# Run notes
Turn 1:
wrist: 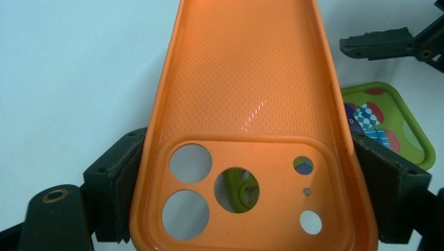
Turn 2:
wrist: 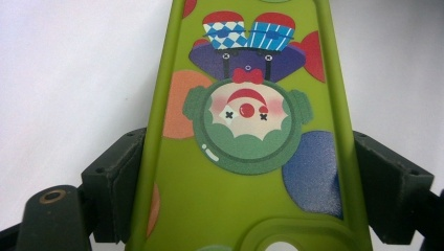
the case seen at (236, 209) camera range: 2.6in
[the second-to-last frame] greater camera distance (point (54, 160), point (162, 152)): point (54, 160)
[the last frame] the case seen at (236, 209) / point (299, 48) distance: 2.5in
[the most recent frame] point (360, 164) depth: 2.8in
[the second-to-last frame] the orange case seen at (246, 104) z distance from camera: 3.9in
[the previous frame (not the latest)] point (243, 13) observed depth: 5.7in
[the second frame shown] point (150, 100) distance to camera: 7.1in
